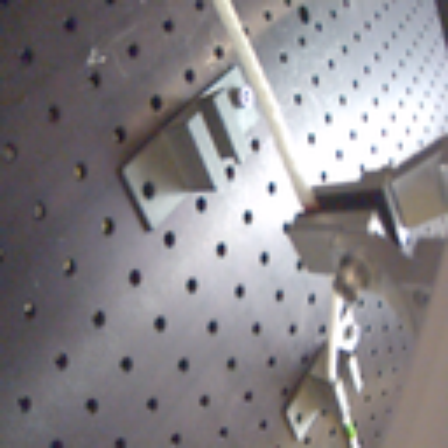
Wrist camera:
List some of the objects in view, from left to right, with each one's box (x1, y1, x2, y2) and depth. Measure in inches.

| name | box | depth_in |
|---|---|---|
| gray metal bracket | [122, 66, 259, 231] | 6.8 |
| gray metal bracket | [287, 346, 350, 441] | 10.4 |

